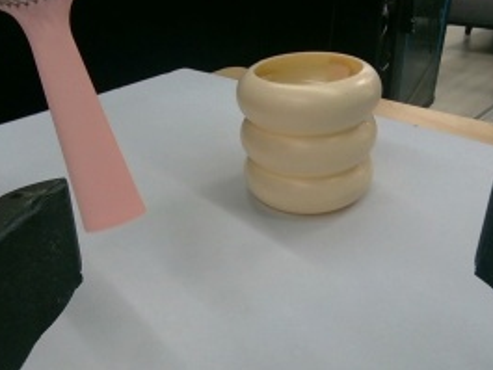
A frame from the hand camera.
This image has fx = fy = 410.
Picture this frame reflected across its horizontal center line. On which side of the brush handle at 84,132, left or right, does the cup at 311,132 land?
right

If a cover slid in from the right edge of the image, would the cup at 311,132 be hidden before or after the brush handle at 84,132?
before

